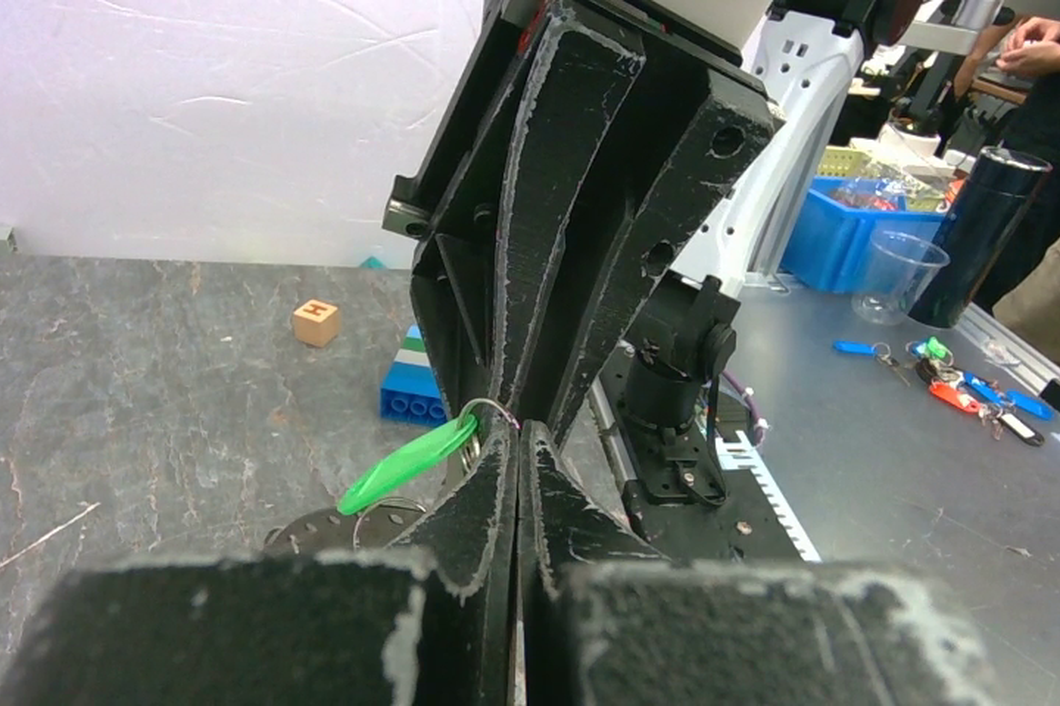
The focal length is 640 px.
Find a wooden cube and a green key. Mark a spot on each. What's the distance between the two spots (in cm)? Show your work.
Wooden cube: at (317, 316), depth ≈ 58.7 cm
Green key: at (424, 452), depth ≈ 17.0 cm
Gap across the image ≈ 17.8 cm
Depth gap = 58.7 - 17.0 = 41.7 cm
Straight-line distance = √(gap across the image² + depth gap²) = √(17.8² + 41.7²) = 45.3 cm
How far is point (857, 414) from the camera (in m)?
0.619
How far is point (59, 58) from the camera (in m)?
0.599
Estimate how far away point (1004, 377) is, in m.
0.707
